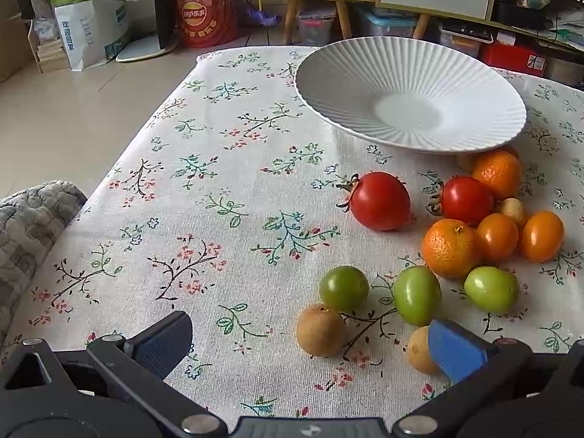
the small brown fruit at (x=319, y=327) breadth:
2.6cm
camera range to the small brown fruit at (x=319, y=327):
17.9cm
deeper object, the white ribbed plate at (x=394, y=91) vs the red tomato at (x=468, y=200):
the white ribbed plate
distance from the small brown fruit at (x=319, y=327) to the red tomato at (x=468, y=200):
12.8cm
